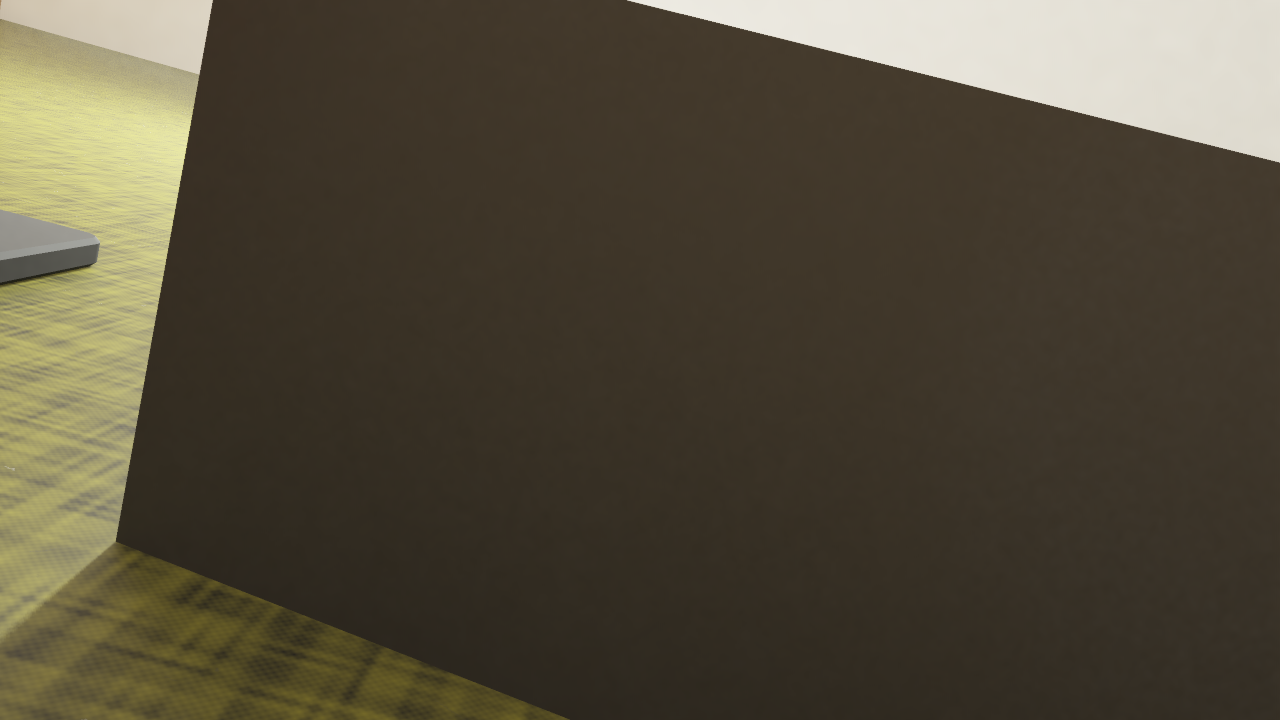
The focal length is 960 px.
Prompt: What distance separates the surface at column 765, row 25 from the camera?
[A] 1638.2 centimetres [B] 753.0 centimetres [C] 346.1 centimetres
Response: [C] 346.1 centimetres

Prompt: Could you tell me how far apart the surface at column 779, row 28 and the surface at column 187, row 423 really are?
[A] 354.8 centimetres [B] 248.3 centimetres
Response: [A] 354.8 centimetres

Prompt: From where this photo was taken, how far away is the surface at column 125, row 414?
[A] 103.6 centimetres [B] 24.8 centimetres [C] 50.7 centimetres
Response: [B] 24.8 centimetres

Prompt: Depth of the surface at column 187, row 423 from the viewer?
[A] 17.9 centimetres [B] 11.0 centimetres
Response: [A] 17.9 centimetres

Prompt: How much distance lies between the surface at column 765, row 25 and the surface at column 1162, row 282, point to point?
[A] 233.9 centimetres [B] 355.1 centimetres
Response: [B] 355.1 centimetres

